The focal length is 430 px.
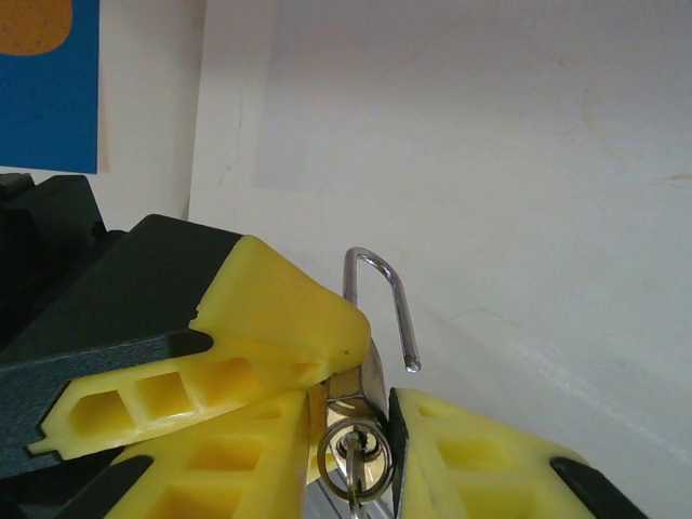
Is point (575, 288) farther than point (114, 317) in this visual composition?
Yes

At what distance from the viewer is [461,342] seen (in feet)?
0.683

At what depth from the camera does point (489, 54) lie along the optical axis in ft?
0.634

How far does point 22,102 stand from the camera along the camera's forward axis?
0.561 metres

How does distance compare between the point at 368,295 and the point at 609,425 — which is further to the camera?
the point at 368,295

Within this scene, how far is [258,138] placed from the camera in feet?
1.399

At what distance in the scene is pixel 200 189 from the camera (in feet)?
2.020

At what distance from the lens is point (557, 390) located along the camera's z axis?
0.167m

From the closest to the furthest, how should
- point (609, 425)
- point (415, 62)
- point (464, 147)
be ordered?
1. point (609, 425)
2. point (464, 147)
3. point (415, 62)

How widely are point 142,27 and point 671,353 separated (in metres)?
0.702

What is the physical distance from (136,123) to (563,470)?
708 millimetres

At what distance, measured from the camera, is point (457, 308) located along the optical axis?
0.690ft

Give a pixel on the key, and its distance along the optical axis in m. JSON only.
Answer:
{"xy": [355, 481], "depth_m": 0.083}

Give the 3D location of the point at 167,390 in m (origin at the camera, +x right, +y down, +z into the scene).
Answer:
(-0.035, 0.026, 0.083)

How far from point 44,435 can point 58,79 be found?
0.657 meters

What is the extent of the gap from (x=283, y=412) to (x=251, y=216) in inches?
15.10

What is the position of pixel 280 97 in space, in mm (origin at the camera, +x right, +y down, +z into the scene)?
(-57, -146, 383)

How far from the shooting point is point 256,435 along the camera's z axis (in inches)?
2.80

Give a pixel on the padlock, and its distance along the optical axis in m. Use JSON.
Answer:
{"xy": [364, 381], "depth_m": 0.085}
